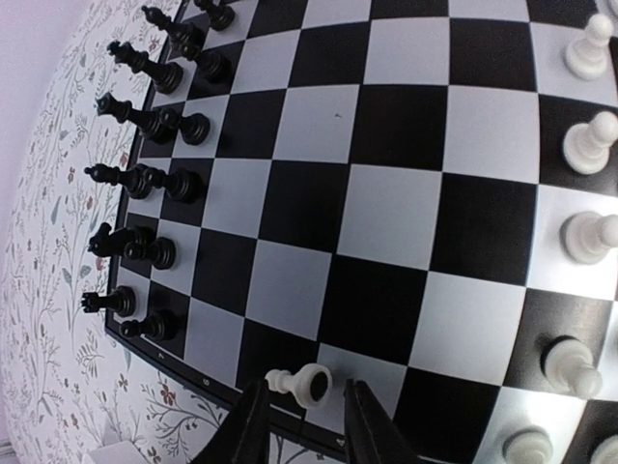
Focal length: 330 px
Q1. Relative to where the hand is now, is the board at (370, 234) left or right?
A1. It's right for the board at (370, 234).

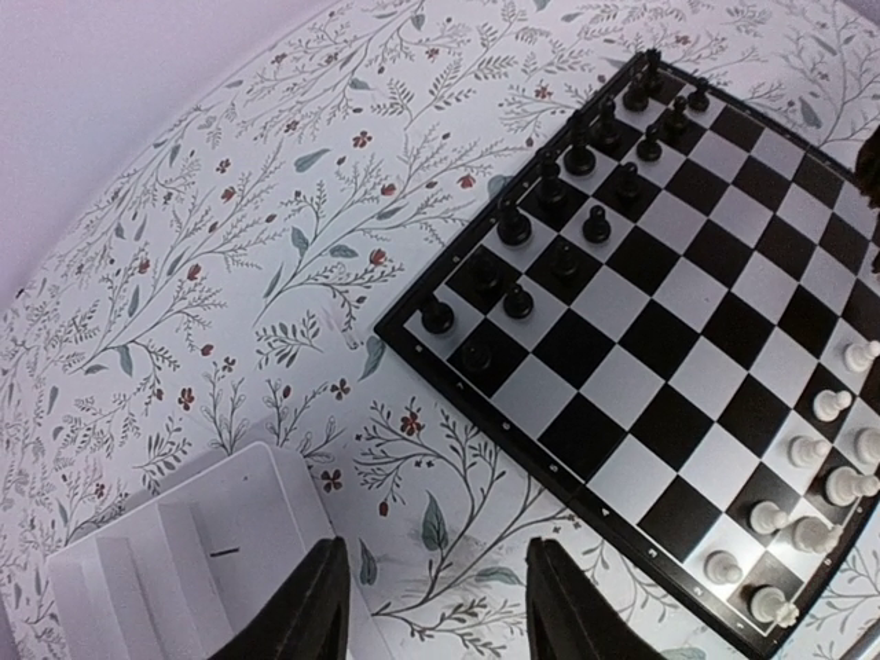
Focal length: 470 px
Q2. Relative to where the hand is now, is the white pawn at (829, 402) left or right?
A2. It's right for the white pawn at (829, 402).

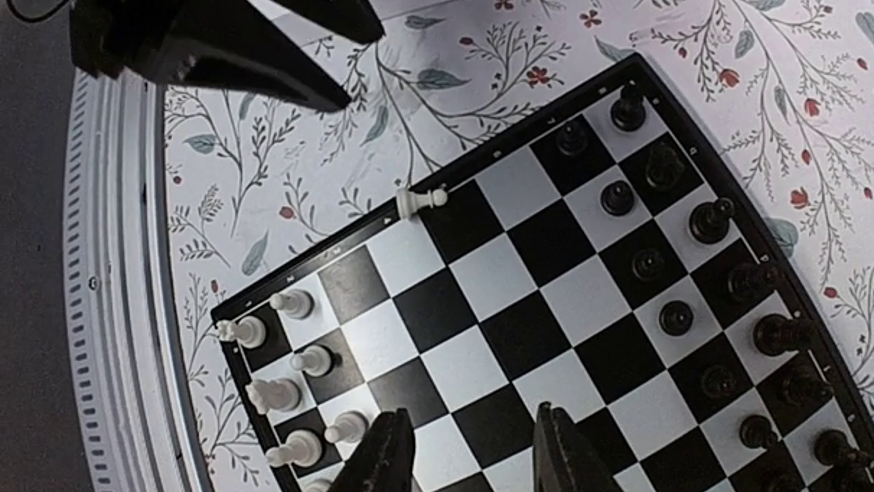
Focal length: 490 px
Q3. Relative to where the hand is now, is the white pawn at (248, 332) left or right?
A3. It's left for the white pawn at (248, 332).

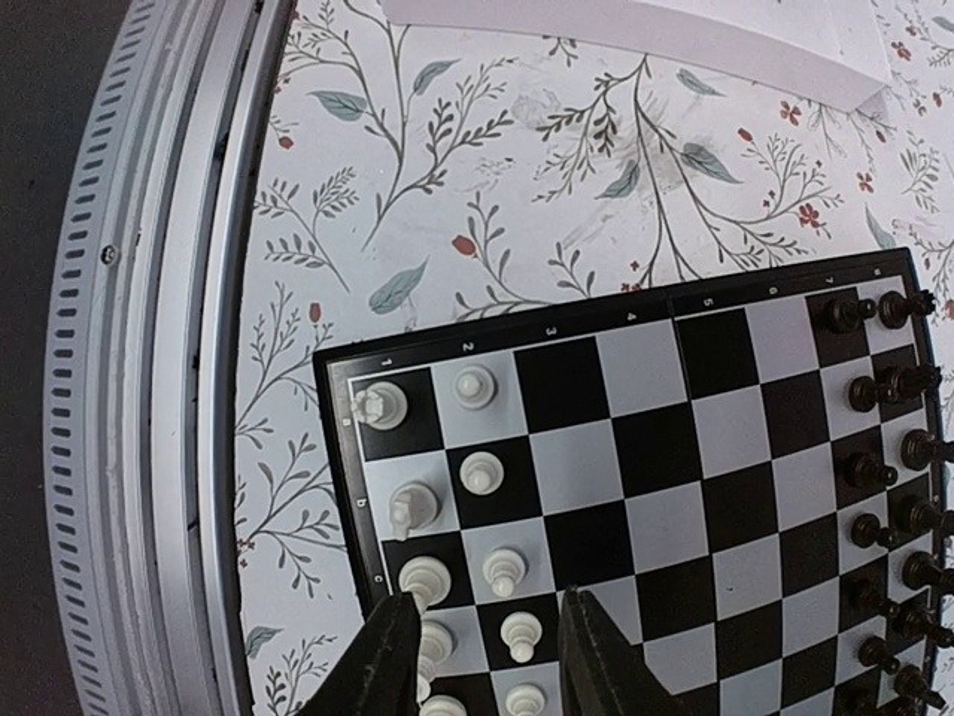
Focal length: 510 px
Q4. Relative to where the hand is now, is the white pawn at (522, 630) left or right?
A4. It's right for the white pawn at (522, 630).

